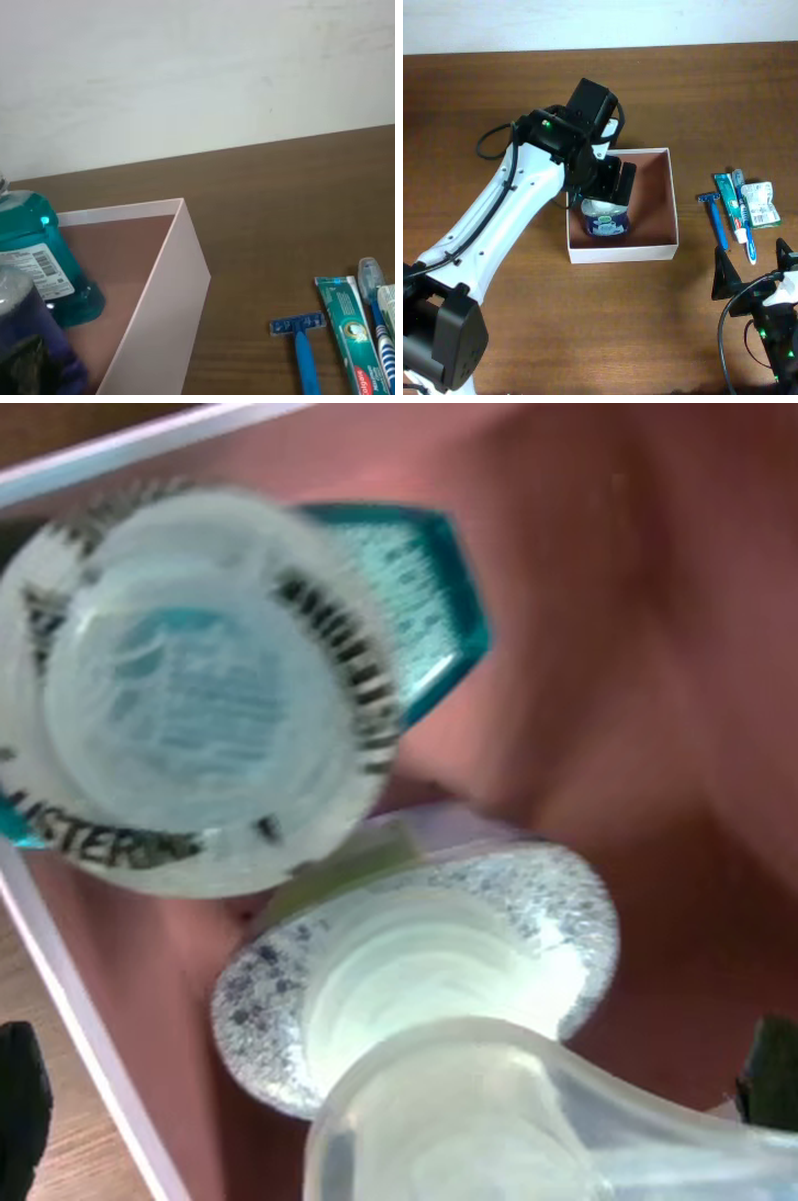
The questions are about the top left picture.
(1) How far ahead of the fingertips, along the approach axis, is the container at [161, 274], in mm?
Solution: 153
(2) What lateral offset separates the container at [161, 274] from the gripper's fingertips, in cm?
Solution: 5 left
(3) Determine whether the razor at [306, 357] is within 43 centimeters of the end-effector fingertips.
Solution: yep
